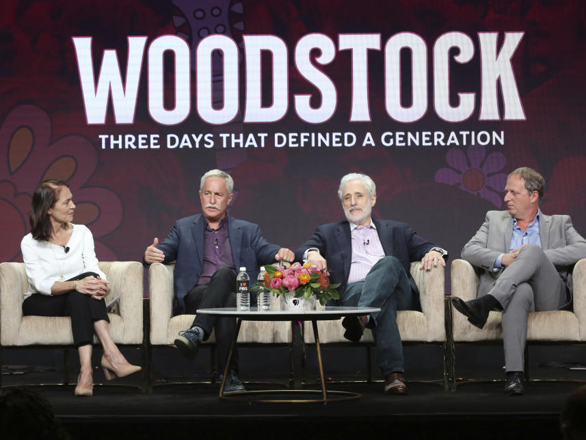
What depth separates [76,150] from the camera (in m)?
11.3

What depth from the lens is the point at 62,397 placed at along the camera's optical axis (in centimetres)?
794

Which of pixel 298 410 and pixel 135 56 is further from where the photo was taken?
pixel 135 56

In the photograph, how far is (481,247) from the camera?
9002mm

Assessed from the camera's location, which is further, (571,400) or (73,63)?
(73,63)

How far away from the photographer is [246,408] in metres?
7.02

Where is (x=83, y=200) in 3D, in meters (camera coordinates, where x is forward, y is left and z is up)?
(11.30, 1.38, 0.13)

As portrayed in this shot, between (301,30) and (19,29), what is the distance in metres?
1.88

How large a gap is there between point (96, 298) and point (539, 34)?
4.19 m

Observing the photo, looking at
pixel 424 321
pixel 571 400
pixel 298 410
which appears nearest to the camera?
pixel 571 400

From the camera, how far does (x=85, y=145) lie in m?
11.3

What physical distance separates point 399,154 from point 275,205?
34.6 inches

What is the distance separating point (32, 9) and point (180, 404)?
4.75m

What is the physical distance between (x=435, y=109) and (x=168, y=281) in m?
3.19

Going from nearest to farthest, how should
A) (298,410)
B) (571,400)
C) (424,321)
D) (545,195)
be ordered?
(571,400)
(298,410)
(424,321)
(545,195)

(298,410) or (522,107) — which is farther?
(522,107)

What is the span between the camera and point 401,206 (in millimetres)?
11228

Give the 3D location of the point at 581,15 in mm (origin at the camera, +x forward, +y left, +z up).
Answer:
(11214, -1882, 1333)

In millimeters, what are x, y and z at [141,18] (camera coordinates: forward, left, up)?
(11373, 1004, 1330)

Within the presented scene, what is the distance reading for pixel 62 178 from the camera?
37.2 feet

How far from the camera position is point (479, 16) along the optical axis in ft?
37.1

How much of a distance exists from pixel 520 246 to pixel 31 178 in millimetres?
3611

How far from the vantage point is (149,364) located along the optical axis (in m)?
8.54
